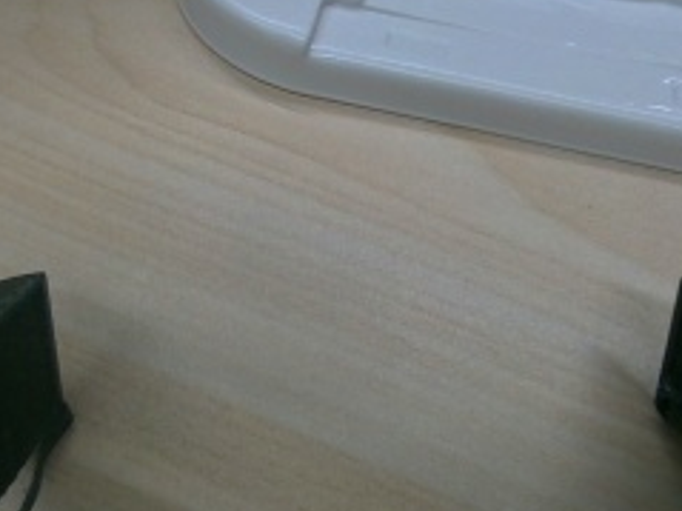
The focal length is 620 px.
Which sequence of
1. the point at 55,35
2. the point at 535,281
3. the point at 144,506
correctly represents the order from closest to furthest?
the point at 144,506
the point at 535,281
the point at 55,35

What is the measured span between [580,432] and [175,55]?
0.10m

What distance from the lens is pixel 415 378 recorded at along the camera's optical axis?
10.0 cm

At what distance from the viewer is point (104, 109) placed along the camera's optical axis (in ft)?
0.40

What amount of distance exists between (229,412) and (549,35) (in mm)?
95

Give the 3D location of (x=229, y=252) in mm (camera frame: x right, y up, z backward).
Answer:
(-20, 1, -108)

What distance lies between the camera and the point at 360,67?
0.12m

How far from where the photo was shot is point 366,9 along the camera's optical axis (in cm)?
12.2

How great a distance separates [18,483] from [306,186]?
0.221 ft

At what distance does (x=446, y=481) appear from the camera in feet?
0.30

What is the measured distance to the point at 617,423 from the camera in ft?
0.32

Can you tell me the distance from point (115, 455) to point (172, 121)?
2.50 inches

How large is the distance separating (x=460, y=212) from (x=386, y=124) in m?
0.02

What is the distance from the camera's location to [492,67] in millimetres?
118

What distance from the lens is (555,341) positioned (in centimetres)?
10.4

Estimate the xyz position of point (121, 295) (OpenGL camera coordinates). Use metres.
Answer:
(-0.037, -0.007, -0.103)

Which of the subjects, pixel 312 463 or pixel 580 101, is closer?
pixel 312 463

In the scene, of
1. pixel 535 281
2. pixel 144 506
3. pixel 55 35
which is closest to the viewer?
pixel 144 506

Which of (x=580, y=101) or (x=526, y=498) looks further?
(x=580, y=101)

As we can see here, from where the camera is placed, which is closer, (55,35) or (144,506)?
(144,506)

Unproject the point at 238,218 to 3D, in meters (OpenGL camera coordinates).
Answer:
(-0.019, 0.007, -0.111)

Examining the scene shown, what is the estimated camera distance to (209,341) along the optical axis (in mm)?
100

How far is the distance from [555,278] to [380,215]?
32 millimetres
